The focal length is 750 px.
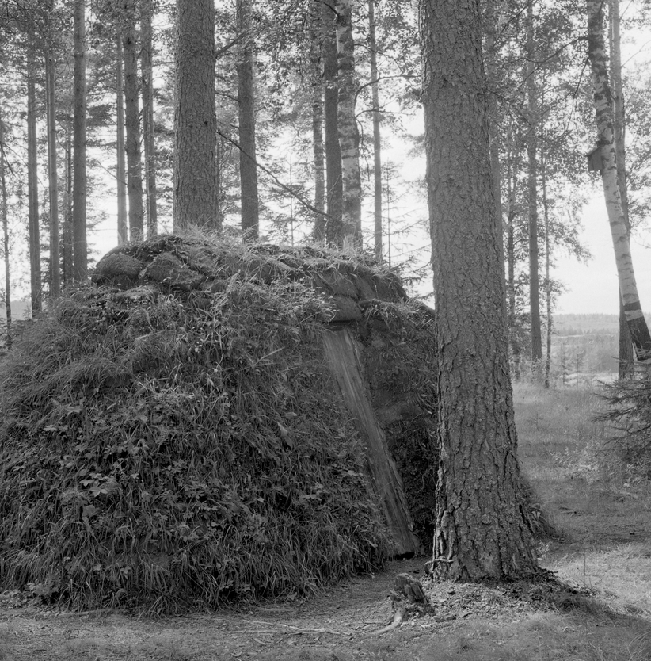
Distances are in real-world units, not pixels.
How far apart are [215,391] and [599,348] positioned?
126 feet

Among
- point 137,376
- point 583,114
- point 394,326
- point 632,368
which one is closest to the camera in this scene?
point 137,376

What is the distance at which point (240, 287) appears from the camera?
6578 millimetres

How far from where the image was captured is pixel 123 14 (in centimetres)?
979

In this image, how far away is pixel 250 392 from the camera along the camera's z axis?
6093 mm

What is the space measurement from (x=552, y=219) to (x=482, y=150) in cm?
2095

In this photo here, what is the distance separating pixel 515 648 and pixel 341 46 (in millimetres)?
11294

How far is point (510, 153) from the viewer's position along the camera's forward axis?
22027 millimetres

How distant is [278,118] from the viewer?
21.4m

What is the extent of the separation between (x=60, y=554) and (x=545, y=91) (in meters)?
13.5

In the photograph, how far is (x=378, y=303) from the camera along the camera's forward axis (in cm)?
768

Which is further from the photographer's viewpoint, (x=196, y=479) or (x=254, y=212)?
(x=254, y=212)

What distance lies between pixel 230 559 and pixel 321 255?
11.5 feet

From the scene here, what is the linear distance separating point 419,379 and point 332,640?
351 centimetres

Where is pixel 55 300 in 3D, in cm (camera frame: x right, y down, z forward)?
(-256, -28, 699)

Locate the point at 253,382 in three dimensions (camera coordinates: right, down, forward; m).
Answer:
(-0.60, 0.43, 6.18)

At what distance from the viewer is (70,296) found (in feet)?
22.0

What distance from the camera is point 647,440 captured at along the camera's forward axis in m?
9.37

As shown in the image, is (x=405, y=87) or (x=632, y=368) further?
(x=405, y=87)

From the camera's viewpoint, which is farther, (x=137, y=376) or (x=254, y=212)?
(x=254, y=212)

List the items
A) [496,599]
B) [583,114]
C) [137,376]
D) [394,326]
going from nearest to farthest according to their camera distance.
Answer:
[496,599] < [137,376] < [394,326] < [583,114]

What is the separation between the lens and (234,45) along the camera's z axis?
13.9 metres

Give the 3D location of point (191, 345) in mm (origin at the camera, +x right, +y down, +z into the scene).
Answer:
(-1108, 128, 6132)
